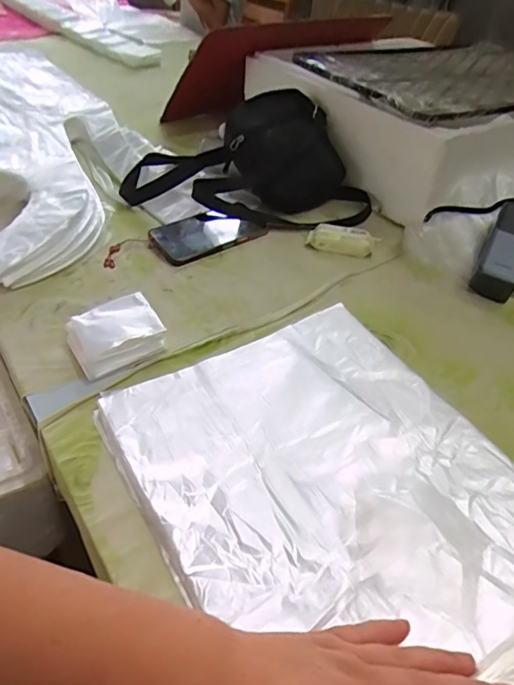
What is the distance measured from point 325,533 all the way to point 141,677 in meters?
0.184

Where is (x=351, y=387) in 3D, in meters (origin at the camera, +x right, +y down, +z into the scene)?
(0.098, 0.047, 0.525)

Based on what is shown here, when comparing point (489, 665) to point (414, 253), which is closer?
point (489, 665)

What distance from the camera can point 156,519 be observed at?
0.402m

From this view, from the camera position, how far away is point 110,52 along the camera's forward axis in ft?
4.554

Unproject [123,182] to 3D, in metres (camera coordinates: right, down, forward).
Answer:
(-0.219, -0.263, 0.829)

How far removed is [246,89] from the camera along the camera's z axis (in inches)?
38.65

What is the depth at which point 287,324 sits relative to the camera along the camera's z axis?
596 millimetres

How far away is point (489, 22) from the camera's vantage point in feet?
6.134

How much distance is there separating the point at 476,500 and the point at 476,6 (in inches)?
80.74

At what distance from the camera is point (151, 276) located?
649 millimetres

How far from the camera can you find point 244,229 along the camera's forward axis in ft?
2.447

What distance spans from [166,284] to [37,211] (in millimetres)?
204

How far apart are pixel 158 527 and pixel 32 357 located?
0.255 meters

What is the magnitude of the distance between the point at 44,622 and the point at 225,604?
13.5cm

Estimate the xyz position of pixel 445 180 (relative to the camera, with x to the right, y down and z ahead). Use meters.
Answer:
(0.266, -0.229, 0.716)

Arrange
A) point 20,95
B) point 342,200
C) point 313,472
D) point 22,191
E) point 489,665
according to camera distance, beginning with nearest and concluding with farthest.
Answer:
point 489,665 < point 313,472 < point 22,191 < point 342,200 < point 20,95

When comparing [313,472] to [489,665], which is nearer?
[489,665]

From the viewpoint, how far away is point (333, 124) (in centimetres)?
81.3

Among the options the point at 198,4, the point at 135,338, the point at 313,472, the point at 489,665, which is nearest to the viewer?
the point at 489,665

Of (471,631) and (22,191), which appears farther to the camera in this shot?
(22,191)

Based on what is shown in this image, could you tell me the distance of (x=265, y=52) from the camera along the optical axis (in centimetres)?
89.7

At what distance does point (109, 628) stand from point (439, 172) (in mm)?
667
